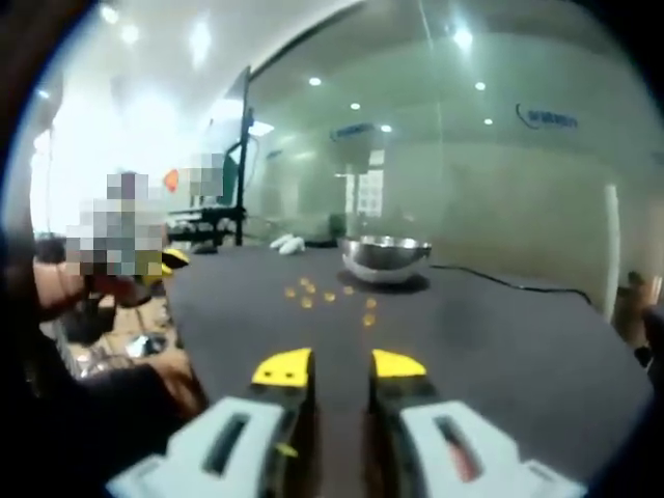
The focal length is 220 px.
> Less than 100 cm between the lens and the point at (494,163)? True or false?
true
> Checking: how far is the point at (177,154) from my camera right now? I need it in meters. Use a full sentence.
The point at (177,154) sits 2.204 m from the camera.
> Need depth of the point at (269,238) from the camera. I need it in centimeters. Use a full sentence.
Measured from the camera, the point at (269,238) is 141.5 cm away.
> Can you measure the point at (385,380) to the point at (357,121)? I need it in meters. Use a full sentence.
The point at (385,380) and the point at (357,121) sit about 0.995 m from each other.
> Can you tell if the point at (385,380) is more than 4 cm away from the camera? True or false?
true
